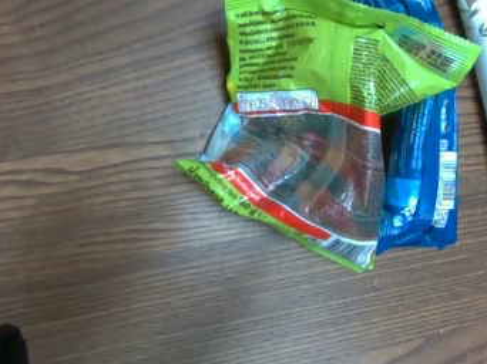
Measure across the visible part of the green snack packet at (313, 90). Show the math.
True span: about 12.8 cm
Edges: (253, 218), (356, 2)
Span in pixels = sqrt((356 - 253)^2 + (218 - 2)^2) = 239 px
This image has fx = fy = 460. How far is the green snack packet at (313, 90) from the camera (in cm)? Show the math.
Depth = focal length * true span / span in pixels = 460 * 12.8 / 239 = 24.6 cm
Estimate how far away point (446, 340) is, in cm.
31.7
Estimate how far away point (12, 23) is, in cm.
27.3
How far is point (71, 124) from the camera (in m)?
0.278
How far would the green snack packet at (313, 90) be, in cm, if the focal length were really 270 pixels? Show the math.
Depth = focal length * true span / span in pixels = 270 * 12.8 / 239 = 14.5 cm
